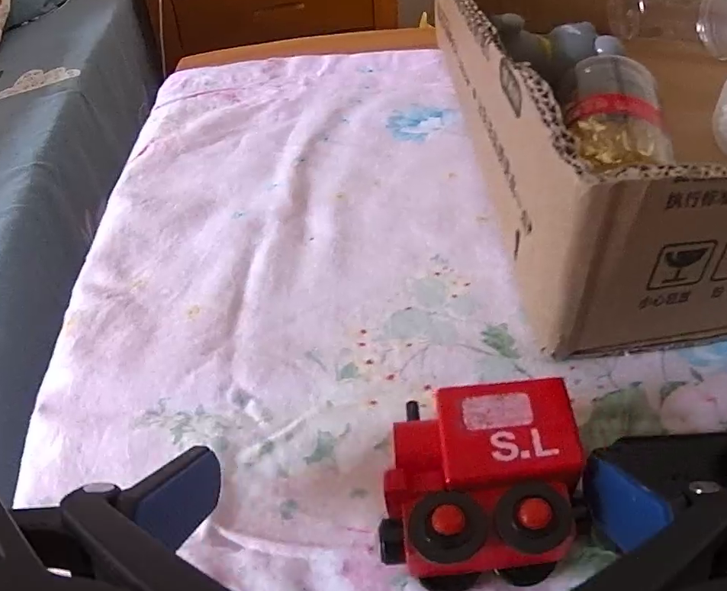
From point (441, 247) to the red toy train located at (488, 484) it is 0.119 m.
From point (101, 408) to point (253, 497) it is 0.068 m.
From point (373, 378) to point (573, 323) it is 0.066 m.
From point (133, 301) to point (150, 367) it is 0.037 m.
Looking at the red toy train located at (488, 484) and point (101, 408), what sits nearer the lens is the red toy train located at (488, 484).
